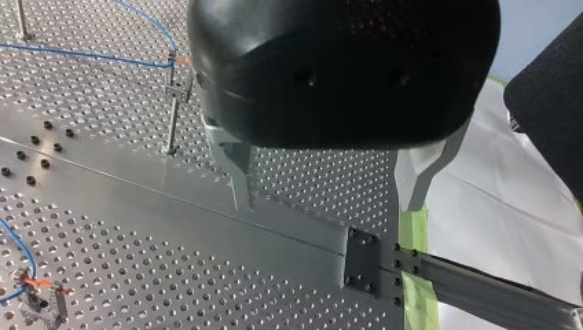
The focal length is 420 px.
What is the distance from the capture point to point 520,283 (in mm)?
679

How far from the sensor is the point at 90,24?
0.733m

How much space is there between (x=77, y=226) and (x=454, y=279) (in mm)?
529

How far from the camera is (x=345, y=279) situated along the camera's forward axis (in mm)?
569

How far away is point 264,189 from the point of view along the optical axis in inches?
24.75

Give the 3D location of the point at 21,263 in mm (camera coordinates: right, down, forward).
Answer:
(-297, 97, 454)

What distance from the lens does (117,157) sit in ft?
1.901

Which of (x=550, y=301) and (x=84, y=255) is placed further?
(x=550, y=301)

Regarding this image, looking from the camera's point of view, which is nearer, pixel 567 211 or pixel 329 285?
pixel 329 285

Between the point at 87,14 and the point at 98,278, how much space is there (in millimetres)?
508

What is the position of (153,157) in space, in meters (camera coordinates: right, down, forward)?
(-0.203, -0.024, 0.599)

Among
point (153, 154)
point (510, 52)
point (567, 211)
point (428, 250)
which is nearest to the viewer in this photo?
point (153, 154)

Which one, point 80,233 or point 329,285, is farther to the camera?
point 329,285

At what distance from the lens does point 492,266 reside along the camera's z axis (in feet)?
2.243

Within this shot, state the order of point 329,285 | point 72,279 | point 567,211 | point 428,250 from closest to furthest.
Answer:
1. point 72,279
2. point 329,285
3. point 428,250
4. point 567,211

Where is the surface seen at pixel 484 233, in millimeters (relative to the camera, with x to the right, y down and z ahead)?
(329, 103, 728)

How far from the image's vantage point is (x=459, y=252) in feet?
2.227

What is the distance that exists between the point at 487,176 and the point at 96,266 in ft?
2.341

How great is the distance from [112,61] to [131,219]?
0.310 m

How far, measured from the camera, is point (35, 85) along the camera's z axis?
0.611 meters

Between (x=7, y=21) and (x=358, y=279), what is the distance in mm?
684

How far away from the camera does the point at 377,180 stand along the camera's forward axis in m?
0.721

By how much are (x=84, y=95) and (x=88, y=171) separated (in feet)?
0.476
